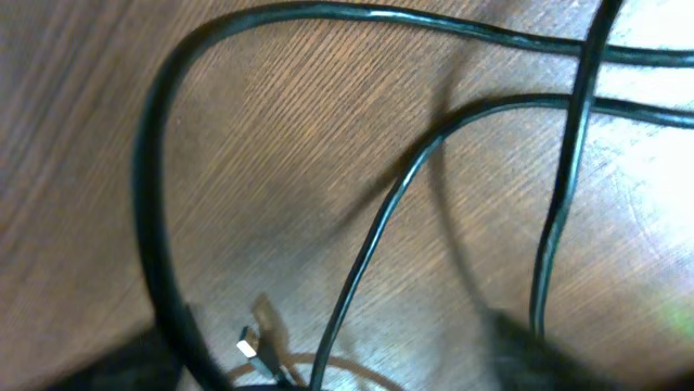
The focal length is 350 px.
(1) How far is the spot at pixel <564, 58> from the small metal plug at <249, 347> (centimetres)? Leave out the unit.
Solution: 20.8
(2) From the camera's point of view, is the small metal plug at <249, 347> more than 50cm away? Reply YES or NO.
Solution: NO.
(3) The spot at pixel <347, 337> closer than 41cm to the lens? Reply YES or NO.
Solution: YES.
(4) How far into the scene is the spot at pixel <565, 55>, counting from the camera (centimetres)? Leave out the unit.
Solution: 13.2
